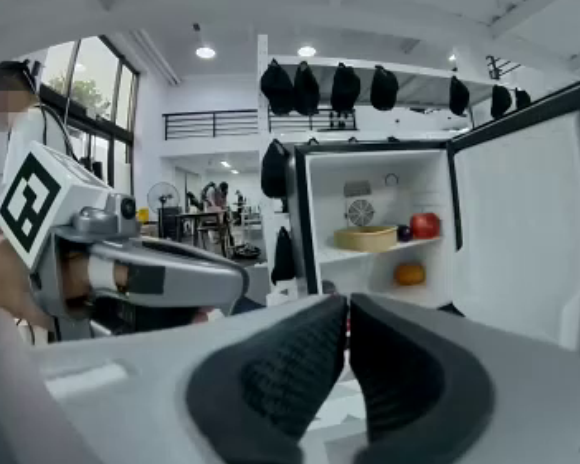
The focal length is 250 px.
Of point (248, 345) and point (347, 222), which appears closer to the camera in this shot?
point (248, 345)

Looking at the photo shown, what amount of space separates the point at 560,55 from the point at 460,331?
4858mm

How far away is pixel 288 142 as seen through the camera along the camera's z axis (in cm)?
116.6

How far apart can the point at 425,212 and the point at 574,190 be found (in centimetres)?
48.0

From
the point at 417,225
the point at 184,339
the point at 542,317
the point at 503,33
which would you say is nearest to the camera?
the point at 184,339

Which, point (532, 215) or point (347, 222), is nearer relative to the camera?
point (532, 215)

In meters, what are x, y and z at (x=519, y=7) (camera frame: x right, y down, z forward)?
(2.287, -2.227, 1.154)

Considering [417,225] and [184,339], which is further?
[417,225]

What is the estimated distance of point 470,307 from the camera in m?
0.484

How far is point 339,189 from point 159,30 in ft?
17.844

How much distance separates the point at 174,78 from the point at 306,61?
19.200 feet

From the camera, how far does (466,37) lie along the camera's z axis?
1.662 meters

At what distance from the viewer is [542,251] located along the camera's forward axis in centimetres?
26.8

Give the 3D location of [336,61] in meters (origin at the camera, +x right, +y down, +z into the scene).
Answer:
(0.215, -0.899, 1.104)

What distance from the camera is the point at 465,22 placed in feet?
5.274

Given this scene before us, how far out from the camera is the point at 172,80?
5364 mm

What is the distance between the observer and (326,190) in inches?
28.92

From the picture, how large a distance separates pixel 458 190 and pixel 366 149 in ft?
0.816

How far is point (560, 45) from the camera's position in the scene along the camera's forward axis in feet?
4.711

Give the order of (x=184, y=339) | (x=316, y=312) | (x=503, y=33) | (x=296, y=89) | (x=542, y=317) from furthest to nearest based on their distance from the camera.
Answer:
(x=503, y=33), (x=296, y=89), (x=542, y=317), (x=316, y=312), (x=184, y=339)

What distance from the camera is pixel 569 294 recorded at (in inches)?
8.53

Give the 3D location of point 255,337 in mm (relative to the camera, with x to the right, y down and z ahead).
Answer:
(-11, 33, 80)

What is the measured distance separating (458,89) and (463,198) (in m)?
1.195
